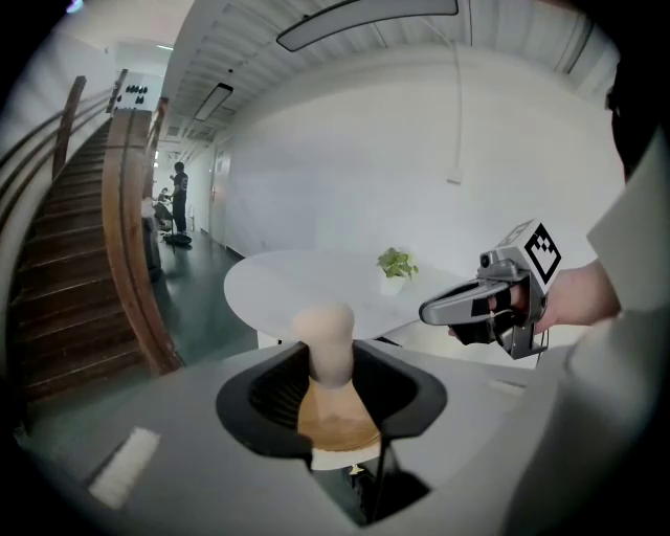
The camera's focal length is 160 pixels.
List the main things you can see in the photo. Black gripper jaws, pale rounded object, white tables, potted plant, hand-held gripper with a marker cube, wooden staircase, person standing in the background, ceiling lights.
The point at (411,259) from the point seen at (328,341), distance in millimeters? Answer in JSON. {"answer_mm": 392}
Distance of the point at (239,207) from the lens in millimeters? Answer in JSON. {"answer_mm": 2097}
The point at (236,303) is how far from the camera in millimeters? Answer in JSON. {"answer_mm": 292}
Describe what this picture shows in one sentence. A fisheye view from a gripper with black jaws shows a pale, rounded object between them, with white tables, a potted plant, a hand holding another gripper device, and a wooden staircase in a white room.
